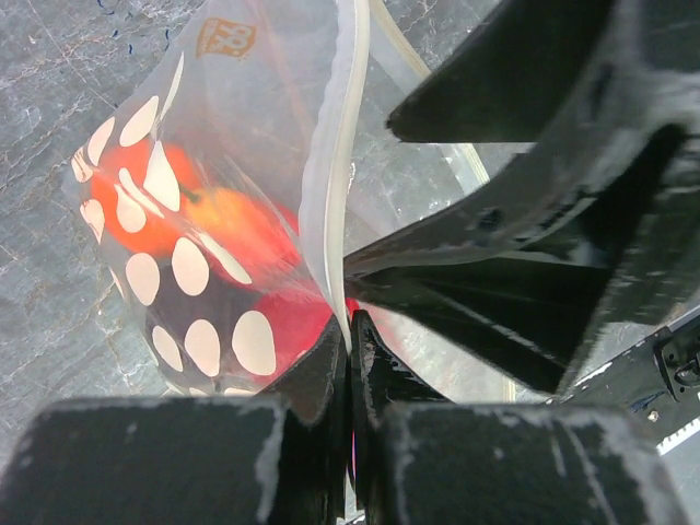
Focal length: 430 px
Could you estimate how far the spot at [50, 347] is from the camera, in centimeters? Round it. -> about 30 cm
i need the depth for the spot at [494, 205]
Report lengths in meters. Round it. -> about 0.08 m
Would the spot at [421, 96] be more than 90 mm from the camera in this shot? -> yes
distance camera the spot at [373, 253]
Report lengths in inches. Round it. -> about 5 in
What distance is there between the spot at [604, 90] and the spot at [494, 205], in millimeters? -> about 29 mm
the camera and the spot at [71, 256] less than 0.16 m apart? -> no
